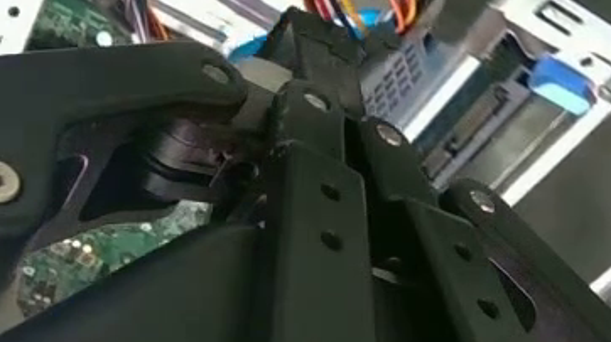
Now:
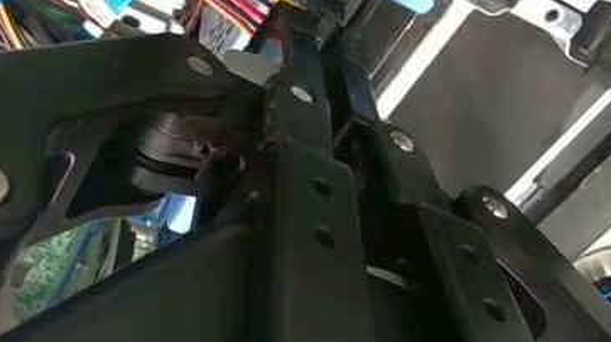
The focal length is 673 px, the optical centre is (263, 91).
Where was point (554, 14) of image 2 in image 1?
out of view
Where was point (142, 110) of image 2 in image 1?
on the gripper
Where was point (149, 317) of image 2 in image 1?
on the gripper
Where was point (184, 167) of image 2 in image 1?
moved
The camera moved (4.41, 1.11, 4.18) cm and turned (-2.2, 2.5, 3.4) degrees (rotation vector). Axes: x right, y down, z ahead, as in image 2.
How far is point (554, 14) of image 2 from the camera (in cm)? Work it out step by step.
Match in image 1: out of view, so can't triangulate
Depth ~ 15.4 cm
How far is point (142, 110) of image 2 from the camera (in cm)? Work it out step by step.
Match in image 1: it moves with the camera, so can't triangulate
Depth ~ 9.8 cm
